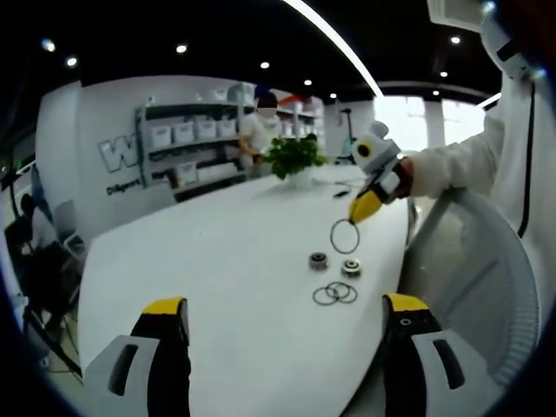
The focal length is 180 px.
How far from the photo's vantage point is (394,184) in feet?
0.736

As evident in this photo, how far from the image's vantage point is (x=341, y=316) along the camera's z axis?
244 millimetres

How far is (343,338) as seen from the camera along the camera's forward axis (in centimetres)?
20.5

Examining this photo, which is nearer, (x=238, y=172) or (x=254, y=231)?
(x=254, y=231)

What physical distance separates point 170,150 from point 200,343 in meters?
2.520

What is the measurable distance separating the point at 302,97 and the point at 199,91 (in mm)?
2654

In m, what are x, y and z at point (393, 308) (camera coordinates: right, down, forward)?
(0.064, 0.055, 0.081)

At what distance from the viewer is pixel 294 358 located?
18.5 centimetres

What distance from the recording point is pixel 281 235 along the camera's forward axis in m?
0.526

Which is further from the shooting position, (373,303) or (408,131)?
(408,131)

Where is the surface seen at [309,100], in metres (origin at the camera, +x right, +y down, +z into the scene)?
(0.718, -2.883, 4.075)

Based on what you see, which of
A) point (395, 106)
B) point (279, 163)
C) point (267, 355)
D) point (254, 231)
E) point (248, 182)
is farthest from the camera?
point (395, 106)

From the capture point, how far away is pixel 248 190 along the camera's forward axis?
45.63 inches

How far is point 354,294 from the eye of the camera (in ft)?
0.933

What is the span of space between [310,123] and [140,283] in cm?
469.4

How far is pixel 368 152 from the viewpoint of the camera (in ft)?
0.897

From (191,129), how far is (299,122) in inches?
105.71
